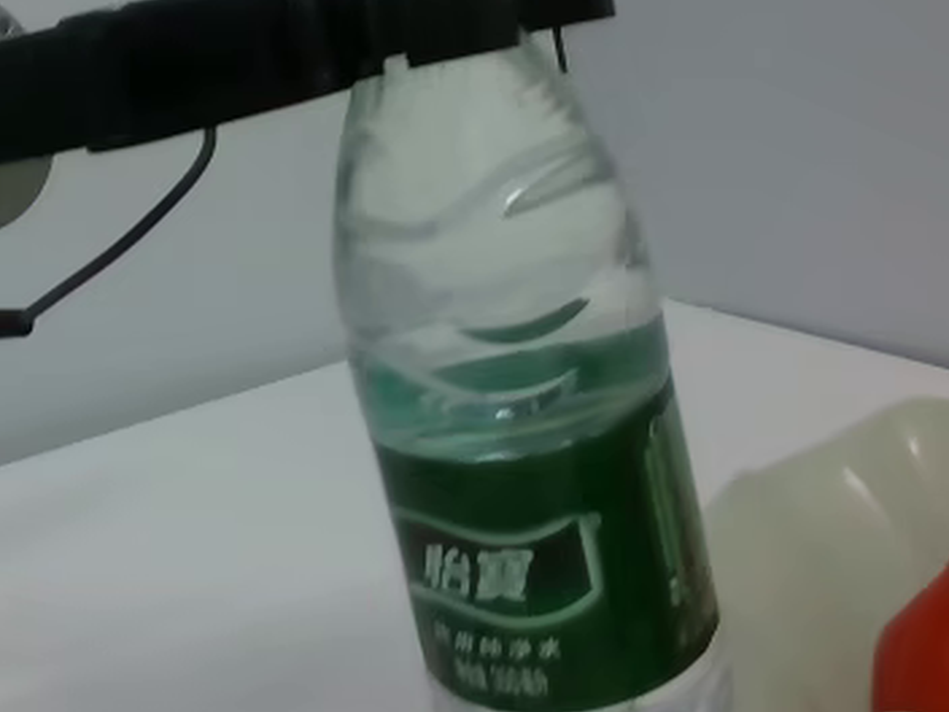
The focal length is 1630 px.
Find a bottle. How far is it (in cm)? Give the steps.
Position in the image: (497, 298)
Opposite edges: (381, 467), (675, 411)
Span in the image = √((675 - 381)² + (467 - 411)²) = 299 px
Physical span ≈ 5.5 cm
Depth = focal length × physical span / span in the image = 1630 × 5.5 / 299 = 30.0 cm
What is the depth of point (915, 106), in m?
0.661
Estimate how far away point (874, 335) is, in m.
0.716
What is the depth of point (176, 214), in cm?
84.4
